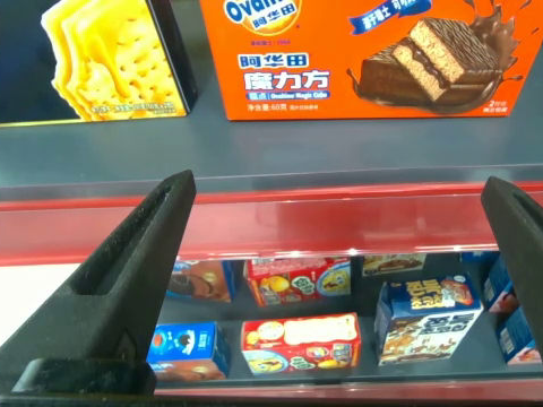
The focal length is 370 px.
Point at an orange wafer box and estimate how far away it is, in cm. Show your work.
Pixel: (320, 58)
Edge pixels: (214, 59), (534, 59)
Apparent size = 534 - 214 = 320 px
True size ≈ 17.7 cm
Distance from the camera = focal length · true size / apparent size = 370 · 17.7 / 320 = 20.5 cm
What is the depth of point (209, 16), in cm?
18.8
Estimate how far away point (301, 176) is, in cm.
20.7
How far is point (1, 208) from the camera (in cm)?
19.7
